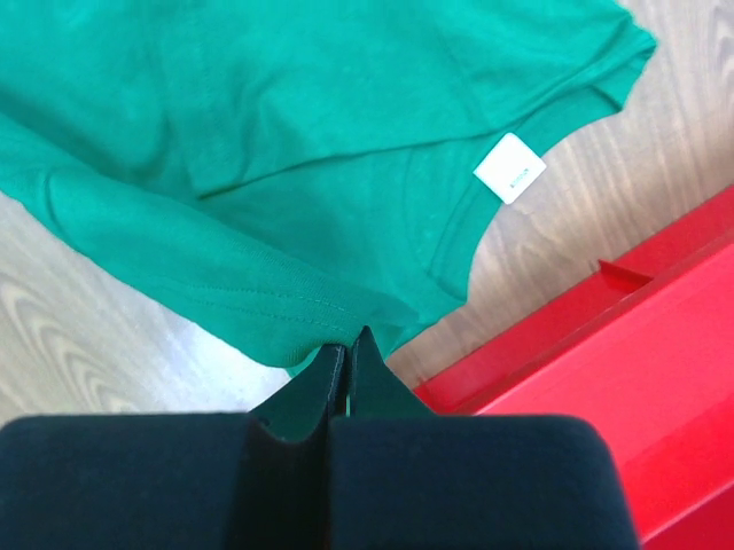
Who is nearer to the camera, the point at 311,504 or the point at 524,160? Reply in plain English.
Answer: Comparing the point at 311,504 with the point at 524,160, the nearer to the camera is the point at 311,504.
How far is the point at 670,124 from me, looking through this camera? Give it in millimeters. Reply in plain English.
Answer: From the viewpoint of this photo, the point at 670,124 is 296 millimetres away.
how far away is the point at 354,301 from the camera in this shot
Give it in millimeters. Reply in plain English.
Answer: The camera depth at the point at 354,301 is 157 millimetres.
